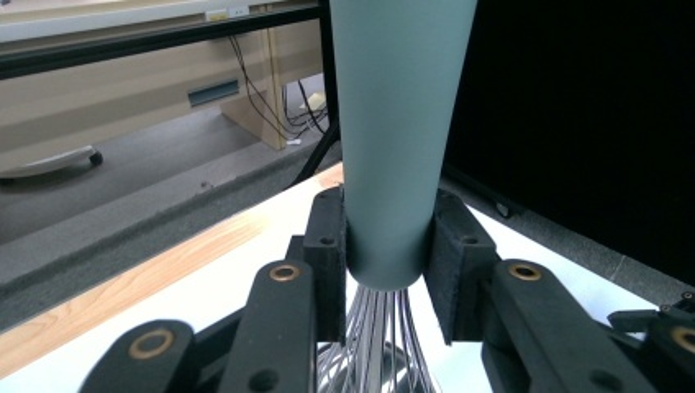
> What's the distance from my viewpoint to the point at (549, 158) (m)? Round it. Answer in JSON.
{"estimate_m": 0.89}
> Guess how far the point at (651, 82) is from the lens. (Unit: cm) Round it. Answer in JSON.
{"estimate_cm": 68}
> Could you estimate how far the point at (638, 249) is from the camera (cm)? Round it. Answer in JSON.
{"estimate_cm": 86}
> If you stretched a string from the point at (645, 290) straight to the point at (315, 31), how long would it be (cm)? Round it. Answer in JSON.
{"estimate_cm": 160}
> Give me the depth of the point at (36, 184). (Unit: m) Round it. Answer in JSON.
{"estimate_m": 1.57}
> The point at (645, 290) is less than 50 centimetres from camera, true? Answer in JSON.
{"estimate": false}
